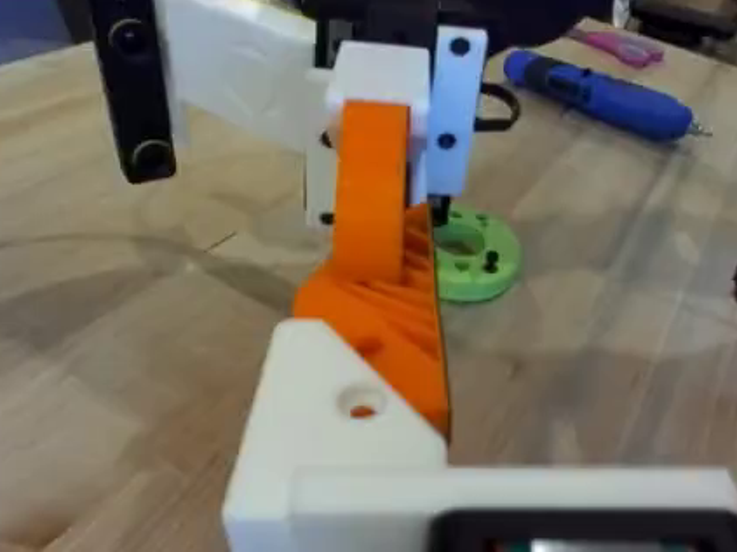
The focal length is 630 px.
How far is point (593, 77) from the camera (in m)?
0.663
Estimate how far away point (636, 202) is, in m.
0.554
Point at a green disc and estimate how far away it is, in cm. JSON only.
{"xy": [476, 241], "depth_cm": 44.8}
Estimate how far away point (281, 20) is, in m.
0.275
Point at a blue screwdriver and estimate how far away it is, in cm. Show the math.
Position in the image: (631, 107)
Opposite edges: (504, 65), (707, 133)
Span in the image = √((707 - 504)² + (133 - 65)²) = 214 px
Real span ≈ 23.4 cm
Depth = focal length × real span / span in the image = 630 × 23.4 / 214 = 68.9 cm
